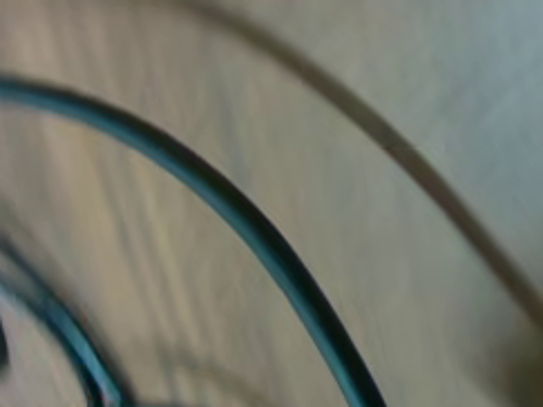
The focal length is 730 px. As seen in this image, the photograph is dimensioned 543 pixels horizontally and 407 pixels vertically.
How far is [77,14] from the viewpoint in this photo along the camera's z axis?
0.464ft

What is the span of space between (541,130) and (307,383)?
0.077m

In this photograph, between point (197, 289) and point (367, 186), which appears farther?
point (197, 289)

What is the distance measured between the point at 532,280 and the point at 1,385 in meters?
0.244

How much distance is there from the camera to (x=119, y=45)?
0.136 m

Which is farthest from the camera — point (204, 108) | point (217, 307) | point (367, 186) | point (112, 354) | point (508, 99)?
point (112, 354)

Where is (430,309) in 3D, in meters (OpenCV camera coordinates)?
(0.024, 0.016, 0.106)

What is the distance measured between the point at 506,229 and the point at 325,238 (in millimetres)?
35

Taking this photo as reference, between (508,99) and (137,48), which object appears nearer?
(508,99)

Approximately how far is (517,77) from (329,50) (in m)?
0.028

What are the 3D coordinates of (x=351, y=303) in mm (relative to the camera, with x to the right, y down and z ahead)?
(13, 16, 119)

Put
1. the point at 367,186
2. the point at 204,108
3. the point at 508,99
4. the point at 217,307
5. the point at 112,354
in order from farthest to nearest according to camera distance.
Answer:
1. the point at 112,354
2. the point at 217,307
3. the point at 204,108
4. the point at 367,186
5. the point at 508,99

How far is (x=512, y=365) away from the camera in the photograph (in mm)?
99

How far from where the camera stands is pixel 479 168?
0.089 metres

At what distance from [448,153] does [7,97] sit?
11.7 cm

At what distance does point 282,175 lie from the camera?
11.8 centimetres

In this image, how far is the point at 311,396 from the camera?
140mm

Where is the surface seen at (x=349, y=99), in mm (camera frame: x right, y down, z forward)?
(11, -14, 101)

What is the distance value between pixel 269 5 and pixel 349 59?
0.049 ft

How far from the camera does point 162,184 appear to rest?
0.482 feet

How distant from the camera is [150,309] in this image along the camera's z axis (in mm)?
173

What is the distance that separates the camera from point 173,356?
0.575ft

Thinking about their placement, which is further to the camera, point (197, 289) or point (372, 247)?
point (197, 289)
